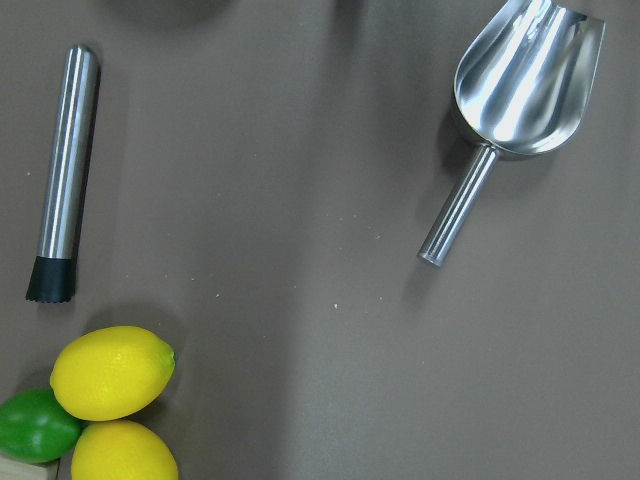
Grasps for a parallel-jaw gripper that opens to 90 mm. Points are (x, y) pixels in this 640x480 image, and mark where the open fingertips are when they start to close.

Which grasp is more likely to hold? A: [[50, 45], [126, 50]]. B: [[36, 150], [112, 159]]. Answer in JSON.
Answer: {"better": "B", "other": "slips"}

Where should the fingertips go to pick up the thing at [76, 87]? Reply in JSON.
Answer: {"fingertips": [[45, 172], [98, 177]]}

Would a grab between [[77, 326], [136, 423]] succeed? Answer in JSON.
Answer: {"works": true}

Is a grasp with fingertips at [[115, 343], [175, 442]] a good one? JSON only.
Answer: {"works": false, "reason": "finger_hits_object"}

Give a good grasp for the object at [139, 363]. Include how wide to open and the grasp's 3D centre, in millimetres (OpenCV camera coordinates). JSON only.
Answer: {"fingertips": [[91, 316], [148, 419]], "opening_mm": 90, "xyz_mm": [-154, 99, 354]}

